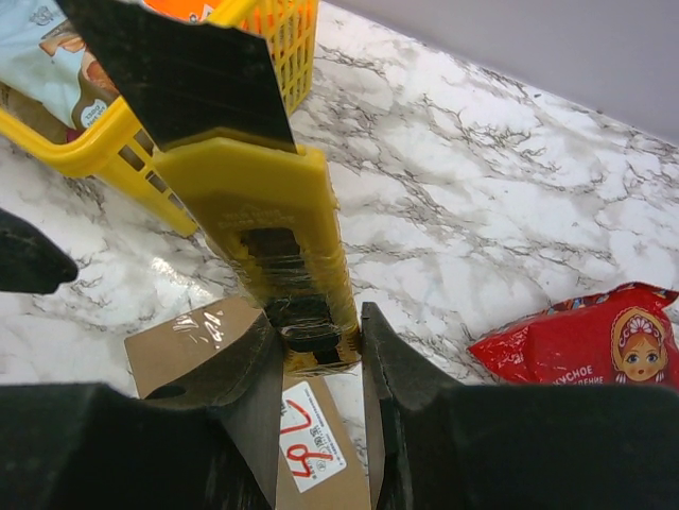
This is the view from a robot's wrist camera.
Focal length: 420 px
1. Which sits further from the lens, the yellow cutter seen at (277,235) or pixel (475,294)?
pixel (475,294)
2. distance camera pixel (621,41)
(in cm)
46.4 centimeters
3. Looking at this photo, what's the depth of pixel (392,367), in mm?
88 millimeters
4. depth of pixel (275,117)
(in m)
0.051 meters
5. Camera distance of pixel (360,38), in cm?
58.8 centimeters
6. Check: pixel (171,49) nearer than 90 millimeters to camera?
yes
